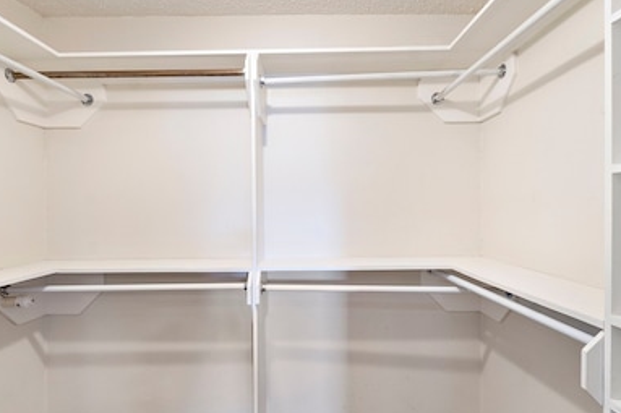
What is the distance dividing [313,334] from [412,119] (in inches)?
47.1

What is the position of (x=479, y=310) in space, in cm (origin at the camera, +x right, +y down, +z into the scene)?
(83, 51, 195)

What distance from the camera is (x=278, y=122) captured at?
1.98 metres

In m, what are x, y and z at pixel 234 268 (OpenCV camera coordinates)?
(-0.32, 0.26, 1.70)

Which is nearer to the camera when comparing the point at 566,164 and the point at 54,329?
the point at 566,164

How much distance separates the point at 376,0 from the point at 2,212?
1915 mm

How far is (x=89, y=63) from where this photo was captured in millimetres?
1893

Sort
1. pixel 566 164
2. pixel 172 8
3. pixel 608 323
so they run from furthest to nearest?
1. pixel 172 8
2. pixel 566 164
3. pixel 608 323

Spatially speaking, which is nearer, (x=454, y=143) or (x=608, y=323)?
(x=608, y=323)

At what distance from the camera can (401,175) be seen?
199cm

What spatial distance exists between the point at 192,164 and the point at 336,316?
1056 millimetres

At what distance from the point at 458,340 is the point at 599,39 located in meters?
1.45

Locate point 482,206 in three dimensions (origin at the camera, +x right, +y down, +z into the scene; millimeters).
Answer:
(854, -2, 1959)

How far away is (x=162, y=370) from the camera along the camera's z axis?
204cm

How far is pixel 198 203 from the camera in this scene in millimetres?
1999

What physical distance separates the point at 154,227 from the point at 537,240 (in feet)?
5.65

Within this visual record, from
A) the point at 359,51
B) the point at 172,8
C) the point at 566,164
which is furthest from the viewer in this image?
the point at 172,8

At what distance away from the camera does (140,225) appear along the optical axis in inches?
79.0

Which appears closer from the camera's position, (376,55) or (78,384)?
(376,55)

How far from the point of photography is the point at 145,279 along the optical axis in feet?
6.42

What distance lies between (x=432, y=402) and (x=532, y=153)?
131 centimetres

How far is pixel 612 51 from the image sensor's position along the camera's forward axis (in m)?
0.81

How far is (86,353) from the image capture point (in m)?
2.04
